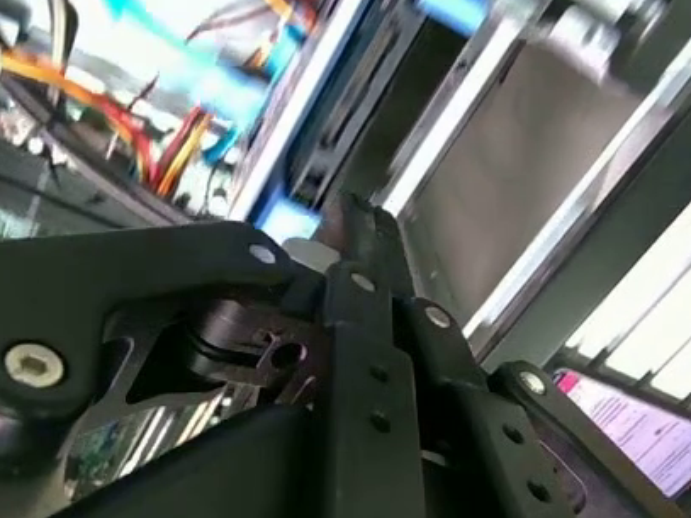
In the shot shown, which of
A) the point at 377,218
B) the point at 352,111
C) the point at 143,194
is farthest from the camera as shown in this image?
the point at 143,194

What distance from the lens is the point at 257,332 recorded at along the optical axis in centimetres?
11.3

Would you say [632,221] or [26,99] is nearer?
[632,221]

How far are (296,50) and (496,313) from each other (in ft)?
0.37

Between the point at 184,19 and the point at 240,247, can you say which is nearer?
the point at 240,247

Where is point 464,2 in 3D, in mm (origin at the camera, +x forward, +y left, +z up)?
(168, -29, 63)

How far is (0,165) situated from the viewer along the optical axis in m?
0.32

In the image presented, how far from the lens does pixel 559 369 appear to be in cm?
42.9

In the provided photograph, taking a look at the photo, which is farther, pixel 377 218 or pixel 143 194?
pixel 143 194

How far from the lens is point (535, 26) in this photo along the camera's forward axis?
7.00 inches

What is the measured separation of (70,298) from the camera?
81 millimetres

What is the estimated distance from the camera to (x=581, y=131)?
0.768ft

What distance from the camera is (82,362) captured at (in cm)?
7.3

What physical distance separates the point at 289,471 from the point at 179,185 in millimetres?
230

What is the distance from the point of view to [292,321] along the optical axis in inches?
4.59

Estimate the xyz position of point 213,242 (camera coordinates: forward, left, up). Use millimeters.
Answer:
(110, 22, 3)

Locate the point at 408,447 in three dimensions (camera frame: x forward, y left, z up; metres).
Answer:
(0.081, -0.008, -0.023)

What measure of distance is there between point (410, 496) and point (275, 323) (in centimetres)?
4.9

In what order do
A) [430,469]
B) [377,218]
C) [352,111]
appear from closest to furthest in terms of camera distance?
1. [430,469]
2. [377,218]
3. [352,111]

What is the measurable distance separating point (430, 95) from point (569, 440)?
0.11 meters

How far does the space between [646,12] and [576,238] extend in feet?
0.20

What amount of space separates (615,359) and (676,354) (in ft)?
0.13

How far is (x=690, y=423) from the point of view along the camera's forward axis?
0.47 meters
